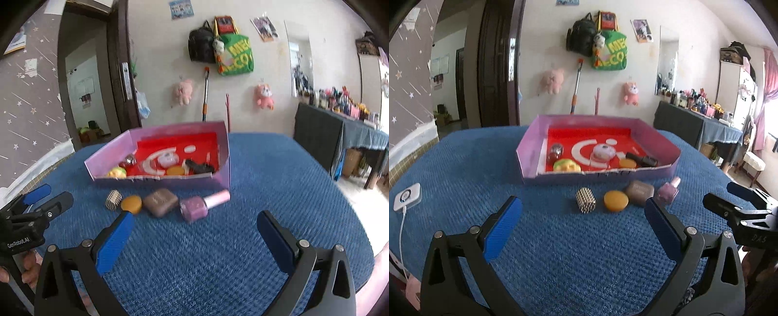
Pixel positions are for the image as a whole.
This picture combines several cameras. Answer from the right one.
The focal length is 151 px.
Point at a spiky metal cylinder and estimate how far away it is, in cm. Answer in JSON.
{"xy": [585, 200], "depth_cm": 20.4}
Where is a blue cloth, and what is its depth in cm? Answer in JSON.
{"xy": [574, 255], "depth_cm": 14.8}
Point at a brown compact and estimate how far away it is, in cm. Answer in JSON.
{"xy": [639, 192], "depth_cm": 22.6}
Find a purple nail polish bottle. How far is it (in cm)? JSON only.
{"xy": [668, 193], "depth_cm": 22.4}
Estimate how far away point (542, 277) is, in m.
0.118
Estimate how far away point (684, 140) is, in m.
1.135
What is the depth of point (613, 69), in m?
1.155
